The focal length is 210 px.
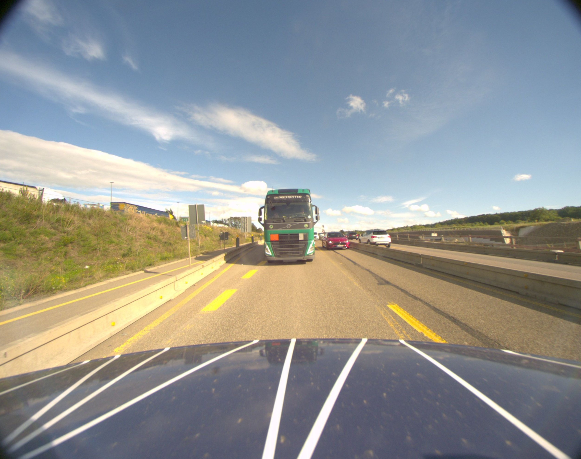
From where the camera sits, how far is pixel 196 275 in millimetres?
6905

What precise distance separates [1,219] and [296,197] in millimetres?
13394

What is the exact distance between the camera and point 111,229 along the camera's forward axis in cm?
1488

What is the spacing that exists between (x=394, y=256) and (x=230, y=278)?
7.87m

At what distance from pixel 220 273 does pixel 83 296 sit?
4.06m

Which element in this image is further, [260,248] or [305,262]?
[260,248]

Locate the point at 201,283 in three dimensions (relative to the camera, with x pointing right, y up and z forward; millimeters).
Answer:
(-2986, -1797, 7076)

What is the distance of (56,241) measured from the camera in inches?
433

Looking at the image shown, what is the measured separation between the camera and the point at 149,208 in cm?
4390

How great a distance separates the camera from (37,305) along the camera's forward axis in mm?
5194

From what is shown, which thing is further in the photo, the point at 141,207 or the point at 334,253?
the point at 141,207

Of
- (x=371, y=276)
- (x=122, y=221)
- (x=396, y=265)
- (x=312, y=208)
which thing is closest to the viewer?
(x=371, y=276)

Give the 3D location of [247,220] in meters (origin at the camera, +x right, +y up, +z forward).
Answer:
(-8.18, 1.71, 40.38)

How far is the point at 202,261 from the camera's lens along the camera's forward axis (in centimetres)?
1299

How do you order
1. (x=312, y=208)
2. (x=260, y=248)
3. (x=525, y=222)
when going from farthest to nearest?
1. (x=525, y=222)
2. (x=260, y=248)
3. (x=312, y=208)

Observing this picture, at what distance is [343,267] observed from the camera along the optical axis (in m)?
9.47

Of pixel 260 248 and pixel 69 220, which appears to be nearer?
pixel 69 220

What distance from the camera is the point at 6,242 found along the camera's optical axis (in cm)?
884

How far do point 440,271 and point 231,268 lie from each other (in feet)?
28.0

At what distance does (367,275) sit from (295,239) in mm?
3874

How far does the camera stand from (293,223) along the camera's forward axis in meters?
10.2

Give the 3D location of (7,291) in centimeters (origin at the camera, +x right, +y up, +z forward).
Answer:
(-630, -139, 478)

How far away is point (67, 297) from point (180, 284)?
3.11 meters
